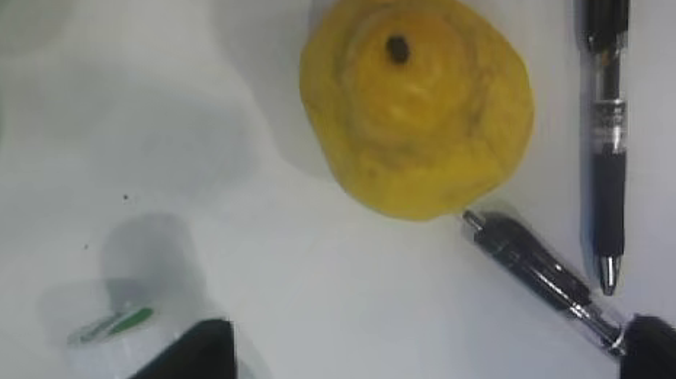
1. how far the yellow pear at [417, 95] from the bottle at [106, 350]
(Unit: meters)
approx 0.126 meters
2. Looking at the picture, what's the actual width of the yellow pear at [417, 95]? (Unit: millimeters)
Around 70 millimeters across.
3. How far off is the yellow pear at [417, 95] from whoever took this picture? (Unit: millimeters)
That's 170 millimeters.
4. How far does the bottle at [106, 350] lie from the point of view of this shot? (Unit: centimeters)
21.6 centimeters.
